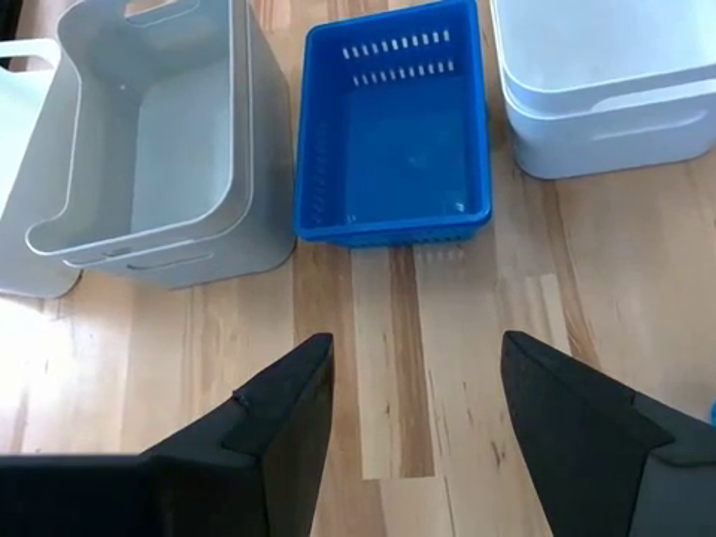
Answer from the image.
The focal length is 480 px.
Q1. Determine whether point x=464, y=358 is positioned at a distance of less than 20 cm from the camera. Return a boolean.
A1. false

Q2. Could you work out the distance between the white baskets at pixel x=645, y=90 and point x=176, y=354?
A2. 33.2 cm

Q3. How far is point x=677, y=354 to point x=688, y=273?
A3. 4.9 cm

